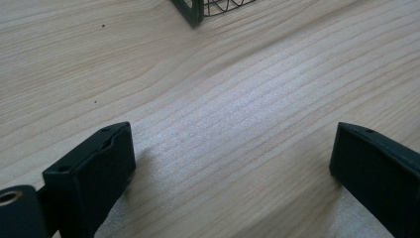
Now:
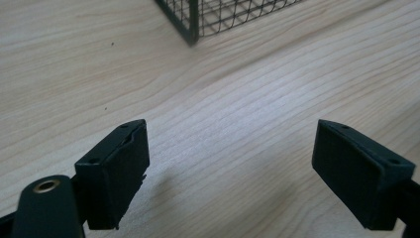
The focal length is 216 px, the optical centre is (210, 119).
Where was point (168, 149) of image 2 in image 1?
[170, 150]
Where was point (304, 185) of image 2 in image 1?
[334, 194]
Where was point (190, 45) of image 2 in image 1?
[193, 26]
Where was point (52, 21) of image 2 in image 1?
[33, 0]
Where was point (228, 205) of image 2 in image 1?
[243, 219]
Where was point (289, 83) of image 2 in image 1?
[311, 70]
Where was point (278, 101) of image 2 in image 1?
[299, 92]
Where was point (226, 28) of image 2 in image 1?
[235, 6]
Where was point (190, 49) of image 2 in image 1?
[194, 31]
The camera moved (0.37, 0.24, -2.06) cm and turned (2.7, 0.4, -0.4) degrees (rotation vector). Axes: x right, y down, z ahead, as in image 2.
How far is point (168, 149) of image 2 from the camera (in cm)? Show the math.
In image 1: (170, 150)
Lens distortion: small
With the camera's turn undone = (170, 150) rotated by (-2.7, -0.4, 0.4) degrees = (168, 160)
Shift in y = 160 - 149 = 11 px
Pixels from centre = 160 - 119 = 41 px
Depth = (focal length * move down - pixels from centre * move ahead) / shift = (216 * 0.24 - 41 * (-2.06)) / 11 = (51.84 - (-84.46)) / 11 = 136.3 / 11 = 12.4 cm
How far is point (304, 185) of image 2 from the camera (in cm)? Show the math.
In image 1: (334, 194)
Lens distortion: small
With the camera's turn undone = (334, 194) rotated by (-2.7, -0.4, 0.4) degrees = (334, 206)
Shift in x = 334 - 304 = 30 px
Pixels from centre = 334 - 210 = 124 px
Depth = (focal length * move right - pixels from centre * move ahead) / shift = (216 * 0.37 - 124 * (-2.06)) / 30 = (79.92 - (-255.44)) / 30 = 335.36 / 30 = 11.2 cm
